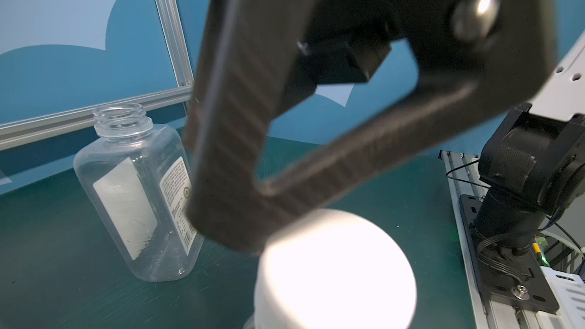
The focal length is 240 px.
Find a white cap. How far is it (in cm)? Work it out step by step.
Location: (336, 300)
Endpoints: (255, 288), (413, 314)
Size in pixels = √((413 − 255)² + (314 − 288)²) = 160 px
Real size ≈ 4.2 cm
Distance from the camera = focal length × real size ÷ size in pixels = 240 × 4.2 ÷ 160 = 6.3 cm
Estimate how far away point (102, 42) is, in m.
0.476
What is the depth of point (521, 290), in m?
0.243
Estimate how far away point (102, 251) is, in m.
0.279
